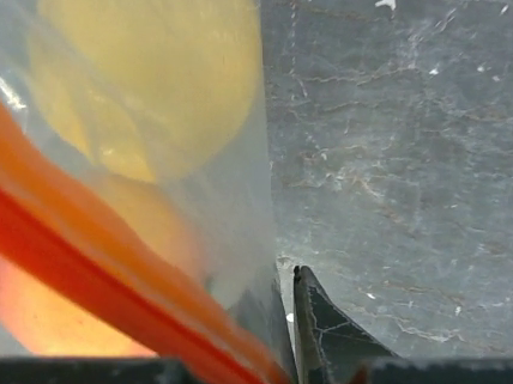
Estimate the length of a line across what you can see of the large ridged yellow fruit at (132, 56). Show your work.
Real span ≈ 13.7 cm
Endpoints: (30, 56), (259, 56)
Span in pixels = 259 − 30 = 229 px
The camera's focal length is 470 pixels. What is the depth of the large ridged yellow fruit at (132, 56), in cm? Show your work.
Depth = focal length × real span / span in pixels = 470 × 13.7 / 229 = 28.1 cm
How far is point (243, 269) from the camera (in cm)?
30.3
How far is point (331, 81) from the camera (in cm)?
26.8
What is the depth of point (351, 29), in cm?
25.8
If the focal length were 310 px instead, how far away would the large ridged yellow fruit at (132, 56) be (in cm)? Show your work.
Depth = focal length × real span / span in pixels = 310 × 13.7 / 229 = 18.5 cm
